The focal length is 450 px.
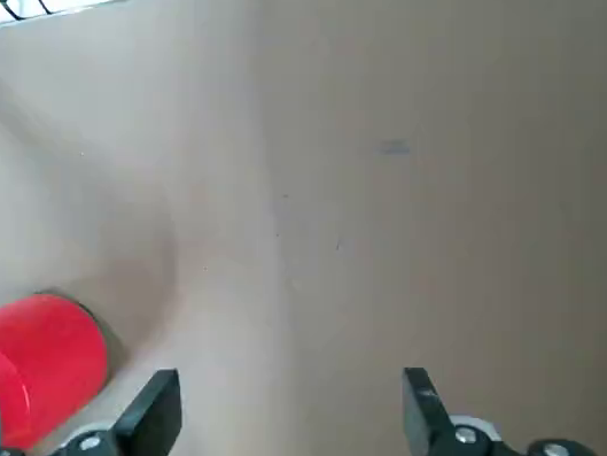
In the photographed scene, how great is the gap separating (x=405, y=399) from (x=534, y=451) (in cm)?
5.7

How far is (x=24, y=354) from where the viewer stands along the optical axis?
0.535 meters

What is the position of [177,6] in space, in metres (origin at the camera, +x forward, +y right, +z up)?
(0.612, -0.174, 0.306)

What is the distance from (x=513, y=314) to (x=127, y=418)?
59.4 centimetres

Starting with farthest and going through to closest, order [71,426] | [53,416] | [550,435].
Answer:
1. [71,426]
2. [550,435]
3. [53,416]

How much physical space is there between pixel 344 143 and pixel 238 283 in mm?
249

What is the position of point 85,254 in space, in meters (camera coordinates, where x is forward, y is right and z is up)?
(0.665, -0.321, -0.039)

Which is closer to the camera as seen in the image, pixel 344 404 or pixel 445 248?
pixel 445 248

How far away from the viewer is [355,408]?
64.0cm

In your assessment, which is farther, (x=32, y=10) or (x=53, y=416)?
(x=32, y=10)

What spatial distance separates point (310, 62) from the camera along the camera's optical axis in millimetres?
599

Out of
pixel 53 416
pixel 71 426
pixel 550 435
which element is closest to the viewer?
pixel 53 416

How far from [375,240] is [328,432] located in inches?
11.42

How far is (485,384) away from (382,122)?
0.392m

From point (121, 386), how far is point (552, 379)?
2.054 ft

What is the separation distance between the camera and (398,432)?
25.05 inches

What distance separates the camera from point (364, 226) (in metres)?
0.613

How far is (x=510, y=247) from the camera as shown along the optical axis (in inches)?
23.32

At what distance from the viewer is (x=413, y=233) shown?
60.6 centimetres

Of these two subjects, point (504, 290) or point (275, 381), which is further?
point (275, 381)

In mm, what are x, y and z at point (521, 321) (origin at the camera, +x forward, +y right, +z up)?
(600, 301, -128)

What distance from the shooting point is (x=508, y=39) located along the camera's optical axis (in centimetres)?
56.6

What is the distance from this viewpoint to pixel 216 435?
66.9cm
